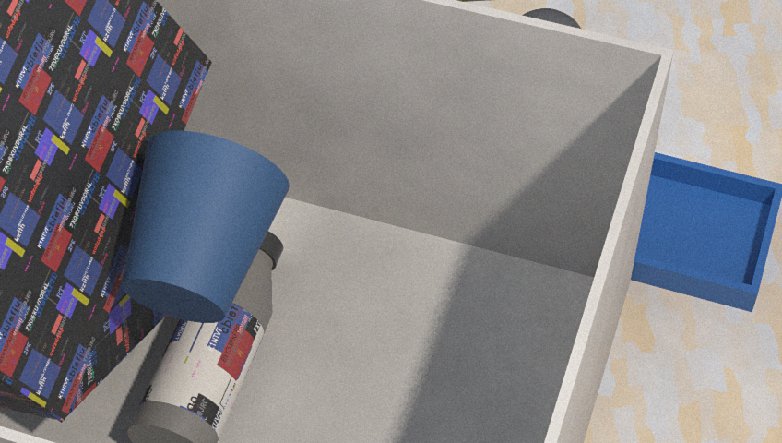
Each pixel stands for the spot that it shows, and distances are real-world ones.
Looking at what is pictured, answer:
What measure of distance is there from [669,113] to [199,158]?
39.1 cm

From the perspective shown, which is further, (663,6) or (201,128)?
(663,6)

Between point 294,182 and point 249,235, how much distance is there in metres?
0.212

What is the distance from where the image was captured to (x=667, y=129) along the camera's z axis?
1.048 meters

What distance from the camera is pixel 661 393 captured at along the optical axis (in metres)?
0.937

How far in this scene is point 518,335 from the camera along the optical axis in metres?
0.959

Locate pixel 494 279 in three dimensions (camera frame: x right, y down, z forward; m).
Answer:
(0.064, 0.036, 0.982)

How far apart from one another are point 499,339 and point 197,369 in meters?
0.186

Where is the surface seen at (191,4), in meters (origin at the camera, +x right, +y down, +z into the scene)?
(-0.112, -0.122, 0.889)

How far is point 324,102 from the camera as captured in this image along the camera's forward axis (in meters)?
0.924

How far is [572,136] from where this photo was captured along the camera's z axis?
87.4 centimetres

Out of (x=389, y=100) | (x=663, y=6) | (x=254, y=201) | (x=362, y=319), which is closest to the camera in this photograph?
(x=254, y=201)

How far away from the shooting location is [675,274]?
962 millimetres

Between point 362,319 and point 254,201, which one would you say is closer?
point 254,201

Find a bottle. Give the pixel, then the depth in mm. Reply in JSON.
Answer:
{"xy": [208, 364], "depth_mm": 898}

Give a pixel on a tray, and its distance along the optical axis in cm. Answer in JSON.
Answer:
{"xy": [705, 232], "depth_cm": 99.8}

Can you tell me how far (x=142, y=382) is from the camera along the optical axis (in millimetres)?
947

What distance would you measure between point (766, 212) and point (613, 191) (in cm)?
15.1

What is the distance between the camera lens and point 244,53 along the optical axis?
91.0 centimetres
